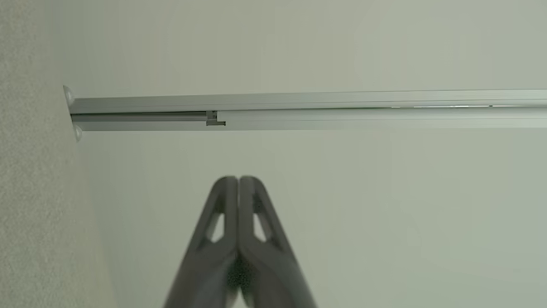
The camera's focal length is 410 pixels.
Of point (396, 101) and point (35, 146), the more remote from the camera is point (396, 101).
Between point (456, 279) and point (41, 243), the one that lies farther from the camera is point (456, 279).
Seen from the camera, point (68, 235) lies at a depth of 34 cm.
